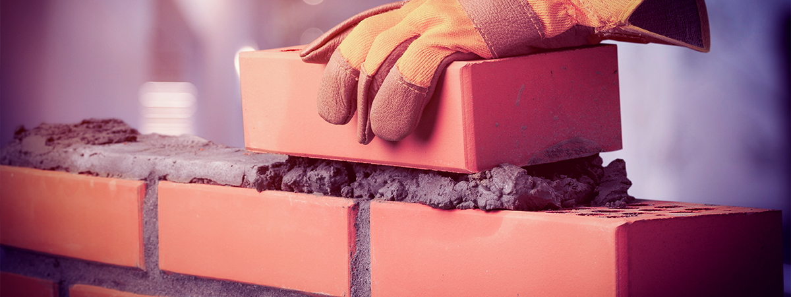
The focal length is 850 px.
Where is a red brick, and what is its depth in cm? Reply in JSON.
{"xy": [455, 115], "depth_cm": 51.3}
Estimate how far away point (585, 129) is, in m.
0.564
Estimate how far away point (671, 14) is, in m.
0.540
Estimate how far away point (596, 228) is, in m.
0.476
